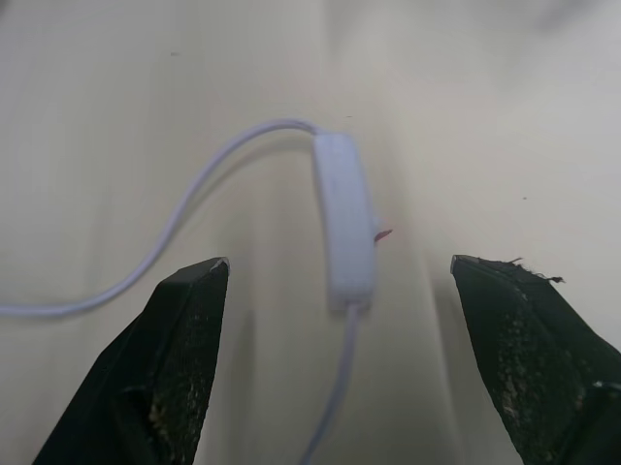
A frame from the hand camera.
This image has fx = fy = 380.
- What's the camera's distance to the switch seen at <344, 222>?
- Roughly 135 mm from the viewpoint.
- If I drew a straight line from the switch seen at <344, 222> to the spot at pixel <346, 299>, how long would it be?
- I'd say 27 mm.
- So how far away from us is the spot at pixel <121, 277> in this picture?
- It's about 162 mm away.
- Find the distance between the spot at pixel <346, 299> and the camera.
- Its depth is about 131 mm.
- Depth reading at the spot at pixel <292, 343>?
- The camera is 131 mm from the spot at pixel <292, 343>.
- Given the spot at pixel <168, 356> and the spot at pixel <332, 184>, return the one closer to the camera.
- The spot at pixel <168, 356> is closest.
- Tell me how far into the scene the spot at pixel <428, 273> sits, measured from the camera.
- It's roughly 129 mm from the lens.
